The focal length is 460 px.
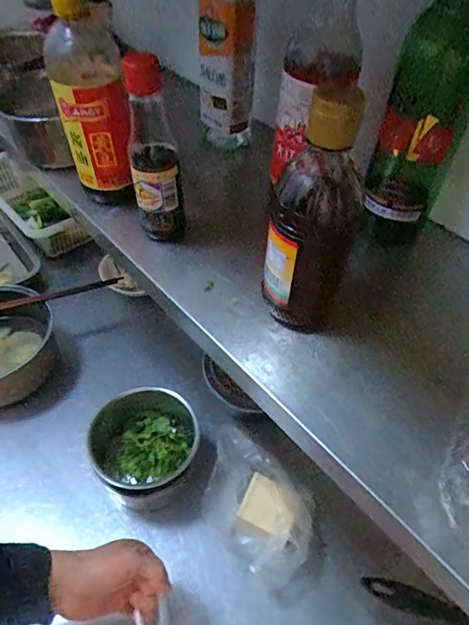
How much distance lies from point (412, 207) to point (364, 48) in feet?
0.494

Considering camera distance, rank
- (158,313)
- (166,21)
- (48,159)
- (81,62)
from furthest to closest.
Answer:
1. (158,313)
2. (48,159)
3. (81,62)
4. (166,21)

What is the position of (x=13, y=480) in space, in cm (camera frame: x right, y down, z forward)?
(-33.7, 25.7, 69.4)

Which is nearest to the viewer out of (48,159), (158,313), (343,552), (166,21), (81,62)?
(166,21)

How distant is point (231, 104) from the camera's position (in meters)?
0.560

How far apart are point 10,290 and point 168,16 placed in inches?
21.82

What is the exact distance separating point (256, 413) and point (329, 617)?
28.7cm

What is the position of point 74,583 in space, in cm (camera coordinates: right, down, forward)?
(-16.0, 27.1, 45.5)

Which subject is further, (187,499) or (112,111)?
(187,499)

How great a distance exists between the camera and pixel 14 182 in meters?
1.096

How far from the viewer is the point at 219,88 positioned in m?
0.551

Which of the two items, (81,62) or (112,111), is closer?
(112,111)

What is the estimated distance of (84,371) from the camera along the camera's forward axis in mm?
828

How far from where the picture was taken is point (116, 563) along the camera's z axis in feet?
1.554

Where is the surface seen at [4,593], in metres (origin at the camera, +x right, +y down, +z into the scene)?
(-0.215, 0.264, 0.427)

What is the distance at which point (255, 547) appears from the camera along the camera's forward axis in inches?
25.07

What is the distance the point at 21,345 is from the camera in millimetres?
846

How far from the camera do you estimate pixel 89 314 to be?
0.888m

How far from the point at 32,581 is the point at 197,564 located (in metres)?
0.264

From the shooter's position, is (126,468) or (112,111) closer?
(112,111)

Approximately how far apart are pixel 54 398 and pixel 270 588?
45.7cm

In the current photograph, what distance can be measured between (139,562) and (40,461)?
31.7 centimetres

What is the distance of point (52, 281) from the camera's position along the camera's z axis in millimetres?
1064
